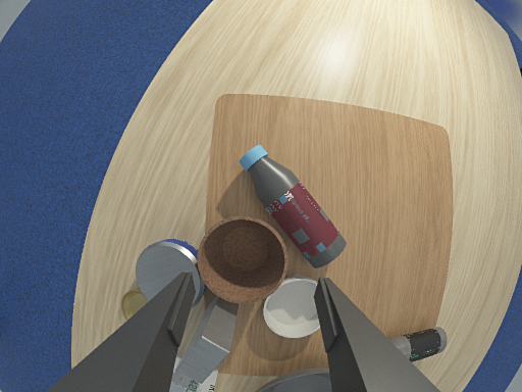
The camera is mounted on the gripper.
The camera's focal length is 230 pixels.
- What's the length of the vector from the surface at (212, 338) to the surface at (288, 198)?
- 0.141m
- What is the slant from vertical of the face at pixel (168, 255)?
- 90 degrees
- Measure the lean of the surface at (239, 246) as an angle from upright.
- 90 degrees
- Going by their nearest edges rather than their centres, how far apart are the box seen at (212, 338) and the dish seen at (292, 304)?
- 0.028m
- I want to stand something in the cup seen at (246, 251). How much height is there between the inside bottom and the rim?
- 0.066m
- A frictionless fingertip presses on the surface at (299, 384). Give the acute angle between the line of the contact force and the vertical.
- 0 degrees
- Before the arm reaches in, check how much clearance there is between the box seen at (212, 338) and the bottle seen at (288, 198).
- 0.088m
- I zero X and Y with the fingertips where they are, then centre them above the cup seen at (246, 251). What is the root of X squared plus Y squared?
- 0.014m
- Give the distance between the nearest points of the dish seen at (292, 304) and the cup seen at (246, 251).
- 0.016m
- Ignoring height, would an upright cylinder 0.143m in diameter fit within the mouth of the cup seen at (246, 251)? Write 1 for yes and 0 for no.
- 0
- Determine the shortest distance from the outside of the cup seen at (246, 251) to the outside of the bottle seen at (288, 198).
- 0.012m
